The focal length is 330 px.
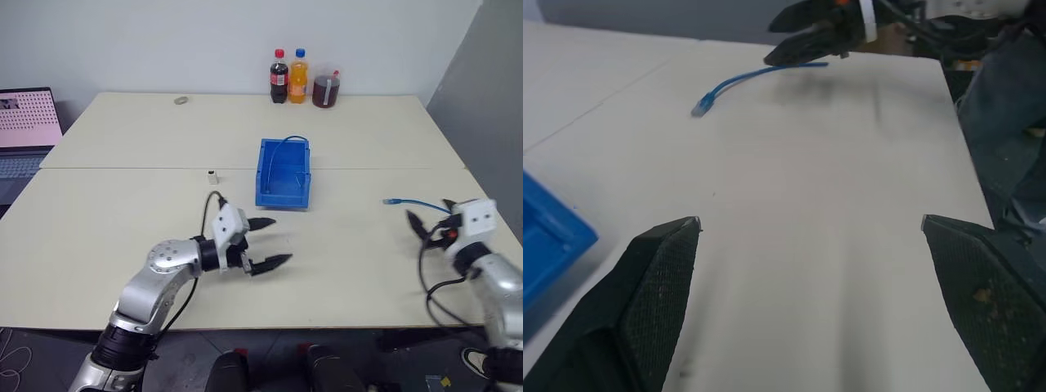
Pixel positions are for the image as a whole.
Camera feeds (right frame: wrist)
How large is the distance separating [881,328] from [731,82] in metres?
0.319

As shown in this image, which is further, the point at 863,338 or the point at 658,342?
the point at 863,338

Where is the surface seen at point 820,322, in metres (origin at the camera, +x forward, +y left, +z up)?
(0.169, -0.018, -0.066)

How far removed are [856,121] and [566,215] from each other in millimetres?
261

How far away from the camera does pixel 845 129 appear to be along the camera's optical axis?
317 millimetres

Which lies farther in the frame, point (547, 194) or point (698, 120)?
point (698, 120)

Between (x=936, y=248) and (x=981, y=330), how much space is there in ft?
0.087

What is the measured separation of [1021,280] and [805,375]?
0.379ft

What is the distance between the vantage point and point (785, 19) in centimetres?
33.7

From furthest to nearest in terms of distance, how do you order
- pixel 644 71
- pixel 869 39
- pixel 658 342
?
pixel 644 71
pixel 869 39
pixel 658 342

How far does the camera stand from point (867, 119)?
1.087ft

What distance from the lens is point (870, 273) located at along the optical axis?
191 mm

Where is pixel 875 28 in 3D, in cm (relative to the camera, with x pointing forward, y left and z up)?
(28.7, -8.0, 14.9)

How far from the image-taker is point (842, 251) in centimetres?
20.3

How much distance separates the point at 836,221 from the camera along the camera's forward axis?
0.222 metres

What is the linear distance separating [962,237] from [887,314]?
0.107 m

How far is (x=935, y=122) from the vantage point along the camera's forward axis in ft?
1.089

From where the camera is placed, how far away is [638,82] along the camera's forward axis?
386 mm

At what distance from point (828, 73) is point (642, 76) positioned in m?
0.233

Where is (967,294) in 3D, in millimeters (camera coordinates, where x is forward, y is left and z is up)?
(77, -44, -24)

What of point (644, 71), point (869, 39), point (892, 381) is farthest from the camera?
point (644, 71)

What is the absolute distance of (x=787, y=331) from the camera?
0.539 feet

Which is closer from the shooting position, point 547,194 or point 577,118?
point 547,194
